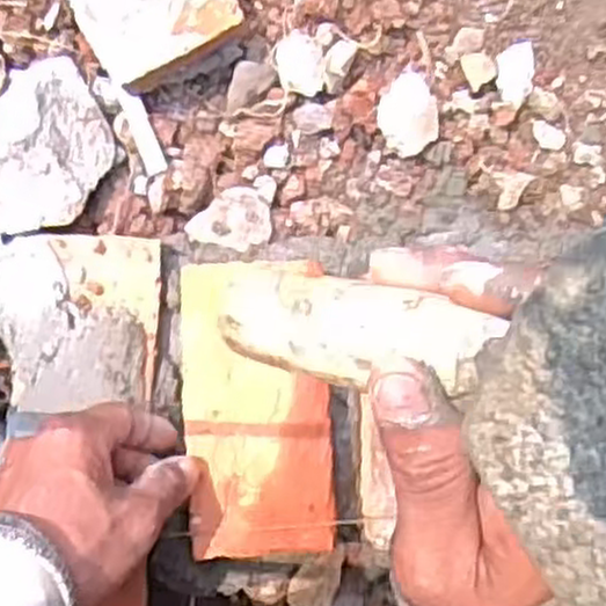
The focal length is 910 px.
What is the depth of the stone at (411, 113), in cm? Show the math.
Edges: (406, 68), (406, 158)
Actual size ≈ 5.2 cm
Size in pixels = 158 - 68 = 90 px
Distance from the camera = focal length × actual size / size in pixels = 910 × 5.2 / 90 = 52.6 cm
